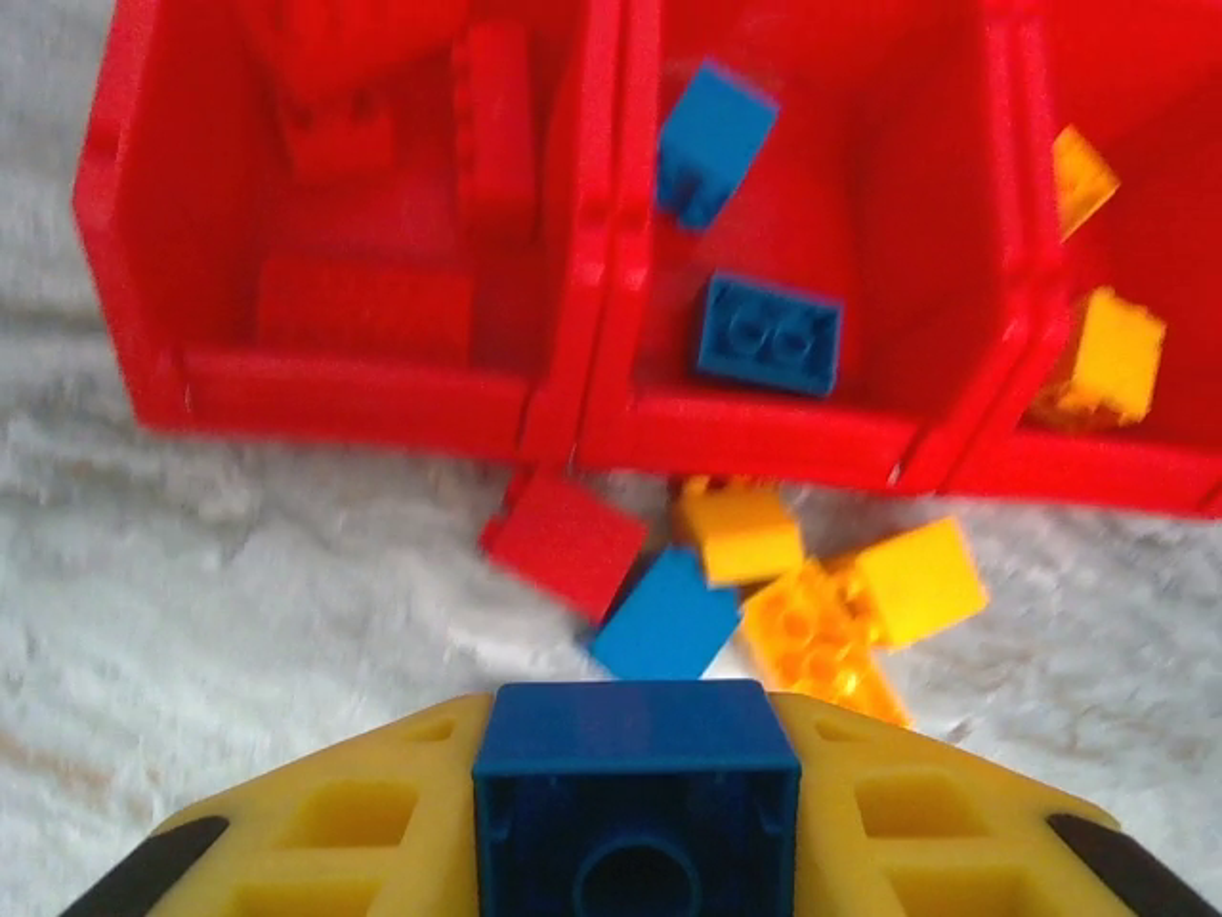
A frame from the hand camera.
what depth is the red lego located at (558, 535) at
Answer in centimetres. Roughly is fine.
The depth is 22 centimetres.
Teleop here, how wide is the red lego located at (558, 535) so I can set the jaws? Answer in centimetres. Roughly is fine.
roughly 4 centimetres
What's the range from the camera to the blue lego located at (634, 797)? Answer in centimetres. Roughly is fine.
7 centimetres or so.
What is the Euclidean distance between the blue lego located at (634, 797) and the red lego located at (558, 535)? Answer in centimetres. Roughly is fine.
About 15 centimetres apart.
